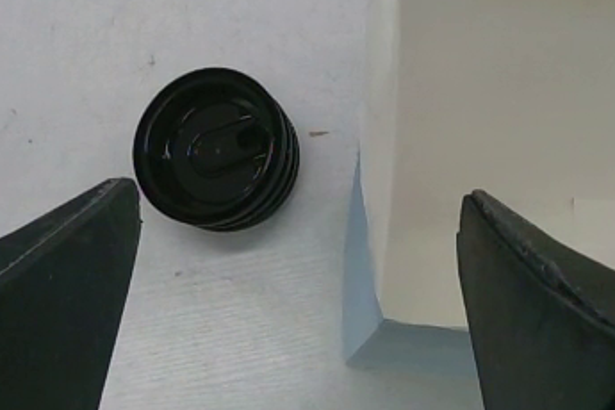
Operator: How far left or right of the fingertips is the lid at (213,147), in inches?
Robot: 2.3in to the left
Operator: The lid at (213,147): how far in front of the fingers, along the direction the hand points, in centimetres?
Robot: 16.3cm
